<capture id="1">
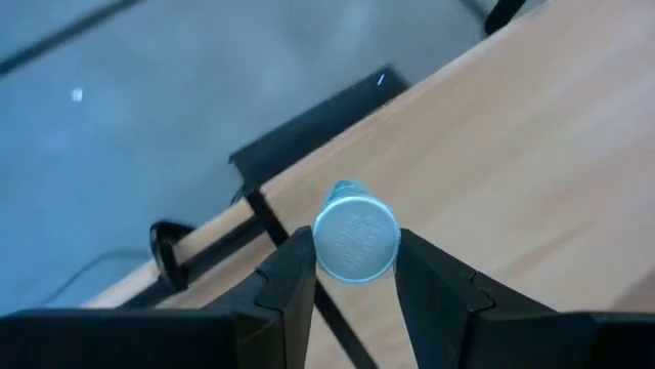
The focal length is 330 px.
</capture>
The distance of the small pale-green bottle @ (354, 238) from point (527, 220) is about 18.8 cm.
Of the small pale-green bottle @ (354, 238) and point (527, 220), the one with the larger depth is point (527, 220).
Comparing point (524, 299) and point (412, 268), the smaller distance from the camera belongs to point (524, 299).
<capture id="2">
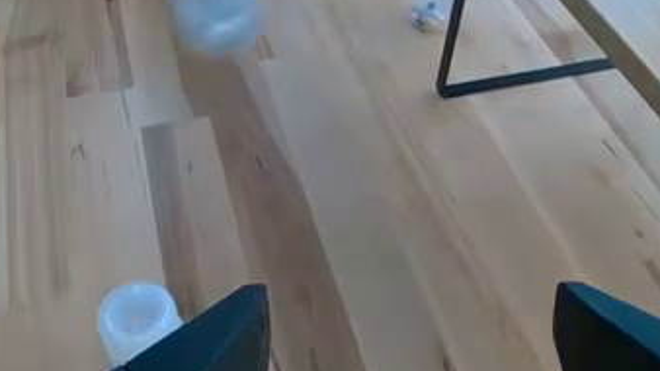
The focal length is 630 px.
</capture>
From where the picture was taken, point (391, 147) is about 41.7 cm away.
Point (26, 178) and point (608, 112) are 39.2 cm apart.
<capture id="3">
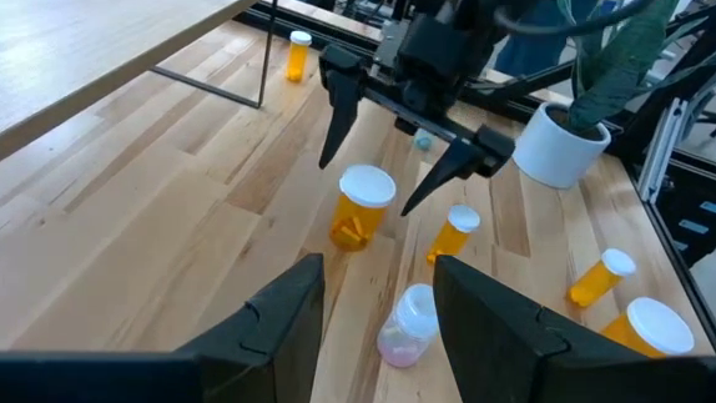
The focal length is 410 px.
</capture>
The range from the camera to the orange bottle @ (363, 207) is 32.5 cm.
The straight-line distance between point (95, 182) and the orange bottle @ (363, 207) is 23.1 cm.
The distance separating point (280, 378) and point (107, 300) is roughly 26.6 cm.
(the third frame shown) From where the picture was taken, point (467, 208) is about 34.7 cm away.
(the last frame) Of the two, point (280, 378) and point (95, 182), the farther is point (95, 182).
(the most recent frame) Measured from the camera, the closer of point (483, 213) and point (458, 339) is point (458, 339).
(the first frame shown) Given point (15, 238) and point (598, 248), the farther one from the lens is point (15, 238).
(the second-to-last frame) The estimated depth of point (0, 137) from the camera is 40.9 cm.
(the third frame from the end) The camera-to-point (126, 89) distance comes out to 129.5 cm.
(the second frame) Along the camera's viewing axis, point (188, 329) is 8.6 cm out.
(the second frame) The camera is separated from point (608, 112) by 44.9 cm.
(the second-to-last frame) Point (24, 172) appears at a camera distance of 39.1 cm.
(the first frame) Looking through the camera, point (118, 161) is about 123.5 cm away.
